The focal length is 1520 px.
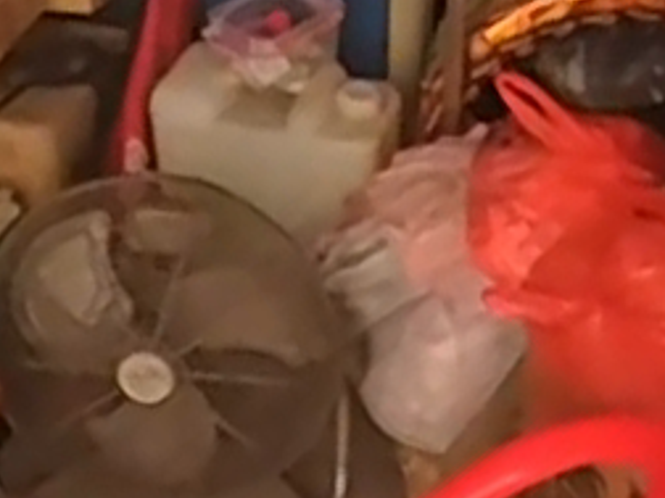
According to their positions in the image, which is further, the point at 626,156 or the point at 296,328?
the point at 296,328

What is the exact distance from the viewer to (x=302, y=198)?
2.323 meters

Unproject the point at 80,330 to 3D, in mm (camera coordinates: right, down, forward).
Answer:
(-328, 107, 1988)

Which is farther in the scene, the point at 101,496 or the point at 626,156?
the point at 101,496

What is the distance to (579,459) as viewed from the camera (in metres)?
1.520

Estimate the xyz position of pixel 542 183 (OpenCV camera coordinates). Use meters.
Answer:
(0.258, -0.081, 1.874)

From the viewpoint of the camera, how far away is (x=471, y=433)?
1.937m

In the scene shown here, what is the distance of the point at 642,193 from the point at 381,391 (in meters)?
0.480

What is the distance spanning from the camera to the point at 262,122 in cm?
230.8

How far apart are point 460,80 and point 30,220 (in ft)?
2.128

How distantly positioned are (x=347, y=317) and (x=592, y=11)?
1.797 ft

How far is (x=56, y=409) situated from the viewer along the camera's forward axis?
2072 mm

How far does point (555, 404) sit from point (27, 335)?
2.517 feet

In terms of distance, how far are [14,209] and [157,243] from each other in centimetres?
28.9

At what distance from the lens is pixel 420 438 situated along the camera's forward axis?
2.027m

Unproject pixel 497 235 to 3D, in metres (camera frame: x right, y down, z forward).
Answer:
(0.201, -0.016, 1.858)

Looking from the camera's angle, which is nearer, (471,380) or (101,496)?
(471,380)

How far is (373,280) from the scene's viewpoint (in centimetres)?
208.9

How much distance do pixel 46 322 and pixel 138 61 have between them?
0.527 meters

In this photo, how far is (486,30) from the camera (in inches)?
86.86

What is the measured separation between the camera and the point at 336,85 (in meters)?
2.365
